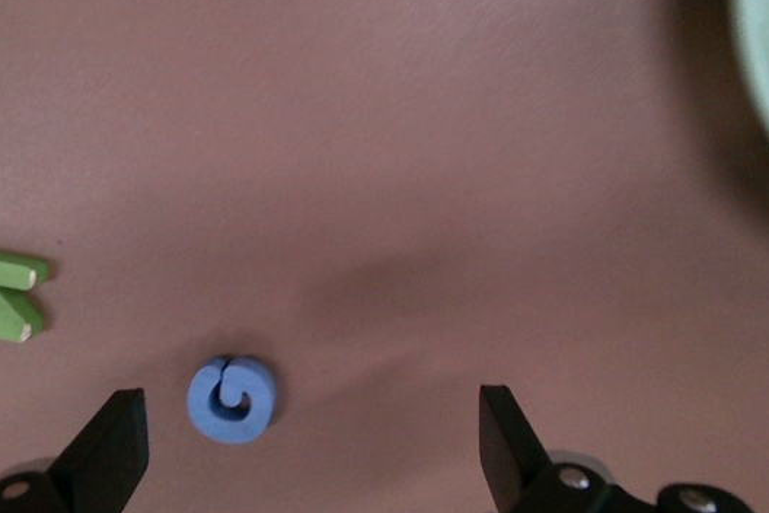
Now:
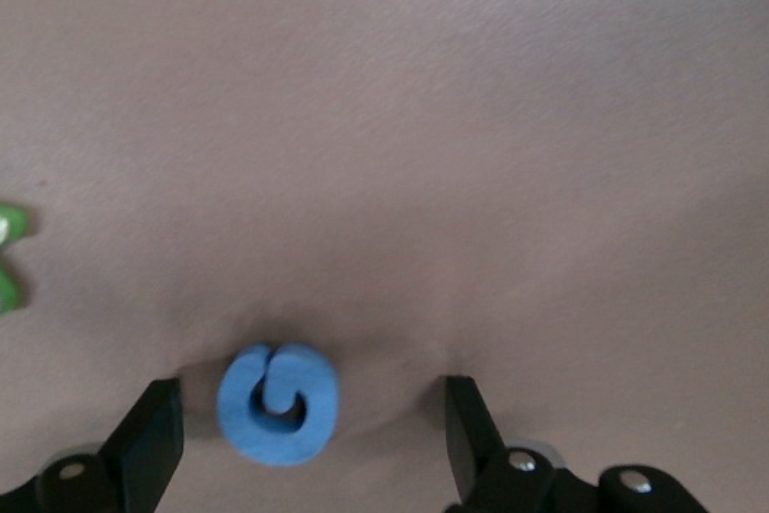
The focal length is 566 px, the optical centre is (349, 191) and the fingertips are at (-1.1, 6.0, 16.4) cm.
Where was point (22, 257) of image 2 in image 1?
[46, 294]
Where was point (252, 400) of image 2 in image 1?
[212, 397]
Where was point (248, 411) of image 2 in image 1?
[209, 405]
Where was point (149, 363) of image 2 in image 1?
[139, 370]
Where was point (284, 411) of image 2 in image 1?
[235, 405]
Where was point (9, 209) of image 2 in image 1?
[36, 261]
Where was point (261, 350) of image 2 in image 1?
[219, 362]
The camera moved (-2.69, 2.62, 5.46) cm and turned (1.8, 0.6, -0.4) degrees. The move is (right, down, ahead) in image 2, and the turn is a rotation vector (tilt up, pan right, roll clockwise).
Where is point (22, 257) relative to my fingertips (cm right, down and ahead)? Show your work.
In image 1: (46, 294)
Lens distortion: small
Without the rotation = (46, 294) rotated by (-1.8, -0.6, 0.4) degrees = (36, 311)
Disparity in y = 311 - 257 = 54 px
Pixels from centre = 311 - 191 = 120 px
Depth = (focal length × move down - pixels from centre × move ahead) / disparity = (566 × 2.62 - 120 × 5.46) / 54 = (1482.92 - 655.2) / 54 = 827.72 / 54 = 15.3 cm
Right of the camera = (x - centre x) × depth / focal length = (22 - 349) × 15.3 / 566 = -8.8 cm
Down from the camera = (y - centre y) × depth / focal length = (257 - 191) × 15.3 / 566 = 1.8 cm
From the fingertips = (right, down, depth) - fingertips = (-8.8, 1.8, 15.3) - (-1.1, 6.0, 16.4) = (-7.7, -4.2, -1.1) cm
Between the fingers? no
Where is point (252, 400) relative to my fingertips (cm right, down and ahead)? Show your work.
In image 1: (212, 397)
Lens distortion: small
Without the rotation = (212, 397) rotated by (-1.8, -0.6, 0.4) degrees = (202, 417)
Disparity in x = 202 - 252 = -50 px
Pixels from centre = 202 - 349 = -147 px
Depth = (focal length × move right - pixels from centre × move ahead) / disparity = (566 × (-2.69) - (-147) × 5.46) / (-50) = (-1522.54 - (-802.62)) / (-50) = -719.92 / (-50) = 14.4 cm
Right of the camera = (x - centre x) × depth / focal length = (252 - 349) × 14.4 / 566 = -2.5 cm
Down from the camera = (y - centre y) × depth / focal length = (400 - 191) × 14.4 / 566 = 5.3 cm
From the fingertips = (right, down, depth) - fingertips = (-2.5, 5.3, 14.4) - (-1.1, 6.0, 16.4) = (-1.4, -0.7, -2.0) cm
Between the fingers? yes
